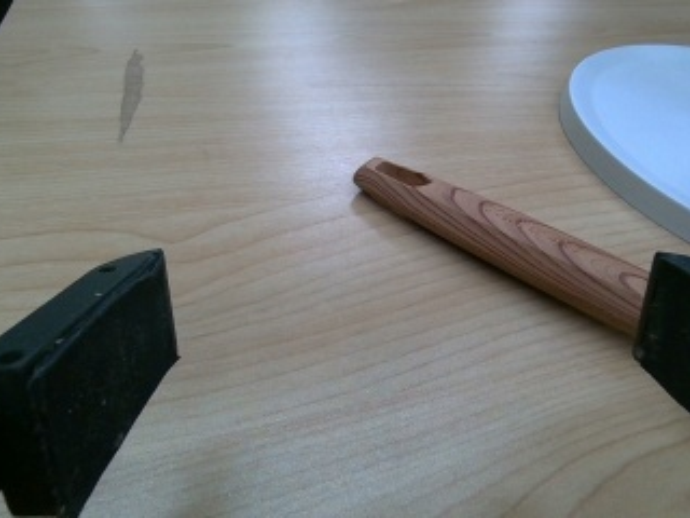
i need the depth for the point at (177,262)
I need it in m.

~0.156 meters.

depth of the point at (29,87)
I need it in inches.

~8.9 inches.

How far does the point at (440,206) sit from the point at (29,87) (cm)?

~20.5 centimeters.

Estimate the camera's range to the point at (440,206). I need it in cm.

~16.3 centimeters.

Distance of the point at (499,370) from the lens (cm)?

~13.5 centimeters.

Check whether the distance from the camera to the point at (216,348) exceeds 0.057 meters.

Yes.

